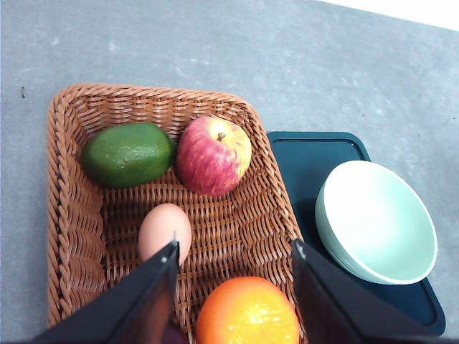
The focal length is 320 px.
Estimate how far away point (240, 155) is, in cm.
30.1
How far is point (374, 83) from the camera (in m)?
0.593
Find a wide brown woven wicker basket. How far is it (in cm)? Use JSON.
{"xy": [68, 216], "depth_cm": 23.7}
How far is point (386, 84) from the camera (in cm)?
60.5
